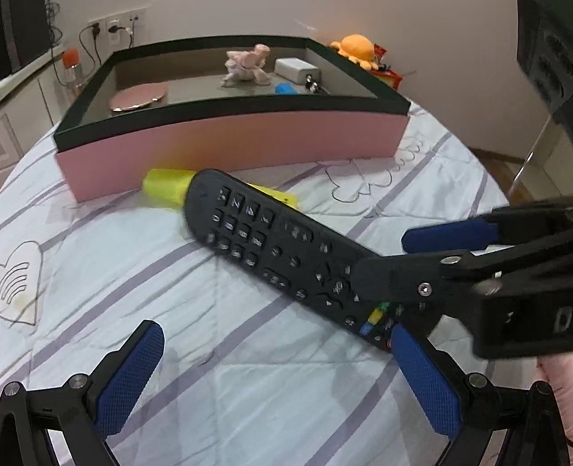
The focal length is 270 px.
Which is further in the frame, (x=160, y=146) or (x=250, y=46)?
(x=250, y=46)

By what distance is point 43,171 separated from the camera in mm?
173

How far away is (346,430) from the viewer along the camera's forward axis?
0.098 meters

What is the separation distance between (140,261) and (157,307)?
31mm

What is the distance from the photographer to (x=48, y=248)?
13.0cm

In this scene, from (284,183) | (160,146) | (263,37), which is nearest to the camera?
(160,146)

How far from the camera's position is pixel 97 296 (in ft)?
0.394

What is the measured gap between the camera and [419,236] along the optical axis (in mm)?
138

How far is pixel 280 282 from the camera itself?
0.435ft

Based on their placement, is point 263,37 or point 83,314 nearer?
point 83,314

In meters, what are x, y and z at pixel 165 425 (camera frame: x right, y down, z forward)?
(-0.052, 0.083, 0.089)

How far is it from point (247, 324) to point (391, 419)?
0.284 feet

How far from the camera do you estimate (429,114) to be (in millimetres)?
339

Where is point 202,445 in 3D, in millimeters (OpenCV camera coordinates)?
(-35, 89, 86)

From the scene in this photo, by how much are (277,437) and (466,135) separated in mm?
2267

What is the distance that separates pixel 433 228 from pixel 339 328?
2.86 inches

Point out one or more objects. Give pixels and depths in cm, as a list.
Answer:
- pink round lid (138, 100): 15.6 cm
- black remote control (281, 253): 13.0 cm
- pink tray (237, 146): 18.5 cm
- white box (297, 68): 30.9 cm
- pink toy (246, 68): 25.9 cm

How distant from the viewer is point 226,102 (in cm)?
15.8
